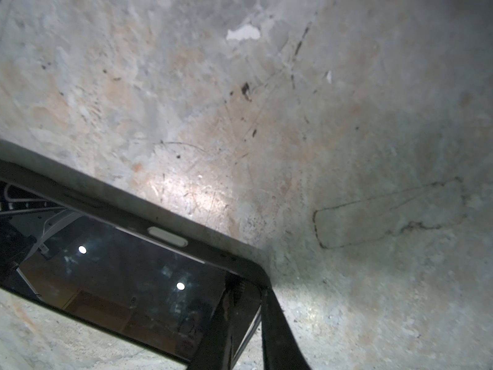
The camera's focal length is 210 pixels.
The phone is positioned to the gripper's left.
The phone is at a depth of one hundred twelve millimetres.
